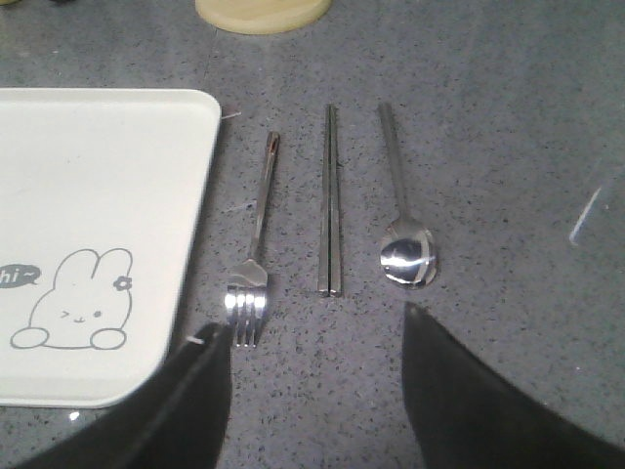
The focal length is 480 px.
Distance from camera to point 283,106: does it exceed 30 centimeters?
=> Yep.
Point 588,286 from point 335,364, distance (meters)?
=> 0.164 meters.
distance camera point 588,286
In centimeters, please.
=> 29.8 centimeters.
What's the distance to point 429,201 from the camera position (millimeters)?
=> 345 millimeters.
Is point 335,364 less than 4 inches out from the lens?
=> Nope.
